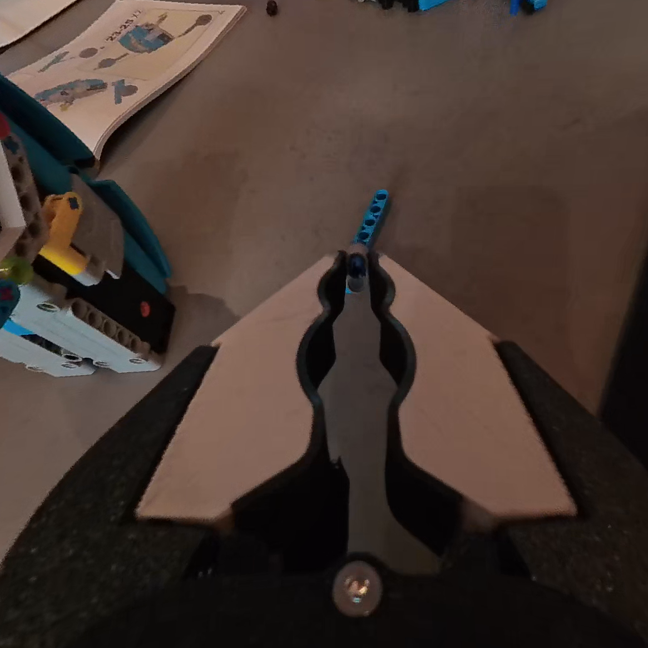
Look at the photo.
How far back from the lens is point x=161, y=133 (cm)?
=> Point x=161, y=133 sits about 28.8 cm away.
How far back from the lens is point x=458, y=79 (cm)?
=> Point x=458, y=79 sits about 24.6 cm away.
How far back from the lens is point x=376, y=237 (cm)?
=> Point x=376, y=237 sits about 21.1 cm away.
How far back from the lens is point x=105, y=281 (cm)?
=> Point x=105, y=281 sits about 17.8 cm away.
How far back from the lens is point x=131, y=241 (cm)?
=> Point x=131, y=241 sits about 19.5 cm away.
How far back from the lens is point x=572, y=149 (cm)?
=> Point x=572, y=149 sits about 20.4 cm away.
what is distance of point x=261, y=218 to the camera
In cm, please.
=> The camera is 23.5 cm from point x=261, y=218.
